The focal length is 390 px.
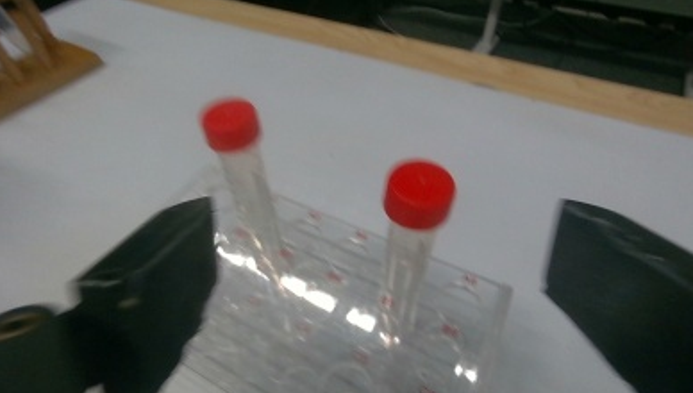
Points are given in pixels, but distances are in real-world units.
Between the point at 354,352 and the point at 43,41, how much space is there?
1.430 feet

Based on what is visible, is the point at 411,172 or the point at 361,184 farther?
the point at 361,184

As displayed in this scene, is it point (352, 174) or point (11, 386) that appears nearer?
point (11, 386)

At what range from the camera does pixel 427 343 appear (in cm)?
13.9

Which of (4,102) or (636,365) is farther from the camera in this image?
(4,102)

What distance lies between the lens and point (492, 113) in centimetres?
34.0

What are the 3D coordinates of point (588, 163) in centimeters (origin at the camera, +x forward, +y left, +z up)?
(29.7, -18.5, 2.5)

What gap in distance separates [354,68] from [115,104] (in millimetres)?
233

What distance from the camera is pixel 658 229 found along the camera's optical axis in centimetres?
25.4

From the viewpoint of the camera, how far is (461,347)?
0.14 metres

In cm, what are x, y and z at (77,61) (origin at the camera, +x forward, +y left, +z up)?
(38.7, 27.2, 13.7)

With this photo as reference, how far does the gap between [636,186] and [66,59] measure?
523mm

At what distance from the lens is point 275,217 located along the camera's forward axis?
179 millimetres

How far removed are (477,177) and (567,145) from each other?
8.6 cm

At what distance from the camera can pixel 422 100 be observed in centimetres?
35.5

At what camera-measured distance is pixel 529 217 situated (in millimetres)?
264

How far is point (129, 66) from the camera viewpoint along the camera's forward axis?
1.335 ft

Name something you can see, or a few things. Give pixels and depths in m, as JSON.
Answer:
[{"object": "rack", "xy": [463, 338], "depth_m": 0.140}]
